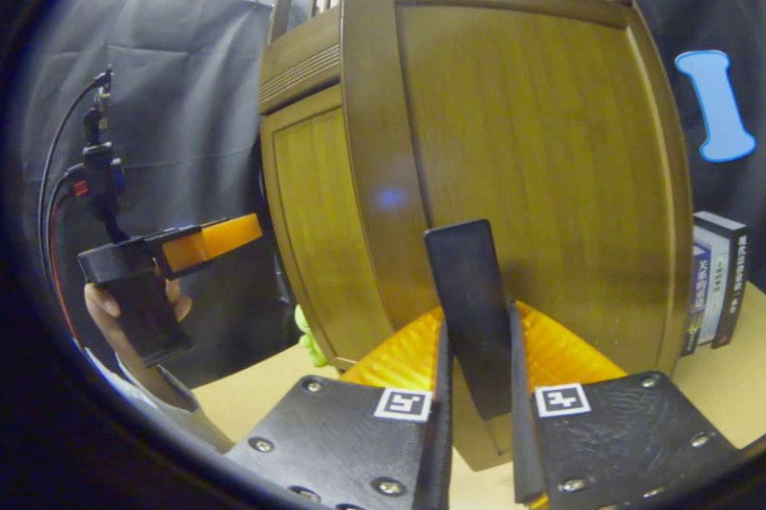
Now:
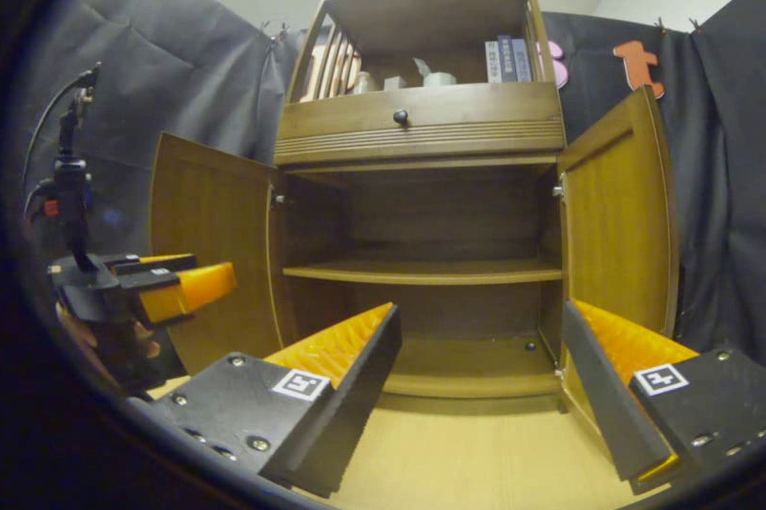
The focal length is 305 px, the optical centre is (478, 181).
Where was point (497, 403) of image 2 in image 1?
hidden
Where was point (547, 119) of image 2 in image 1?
out of view
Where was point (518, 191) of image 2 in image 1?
hidden
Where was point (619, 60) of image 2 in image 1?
out of view
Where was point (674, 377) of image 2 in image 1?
on the gripper
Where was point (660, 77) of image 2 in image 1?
out of view
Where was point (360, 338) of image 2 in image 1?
on the gripper
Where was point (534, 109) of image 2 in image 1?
out of view
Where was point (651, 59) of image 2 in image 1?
out of view
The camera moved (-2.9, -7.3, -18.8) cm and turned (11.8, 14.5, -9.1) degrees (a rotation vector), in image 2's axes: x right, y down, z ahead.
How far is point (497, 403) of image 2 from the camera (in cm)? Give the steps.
In image 1: hidden, so can't triangulate
Depth ≈ 52.7 cm
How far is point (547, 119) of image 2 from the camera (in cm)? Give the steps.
In image 1: out of view, so can't triangulate
Depth ≈ 52.1 cm
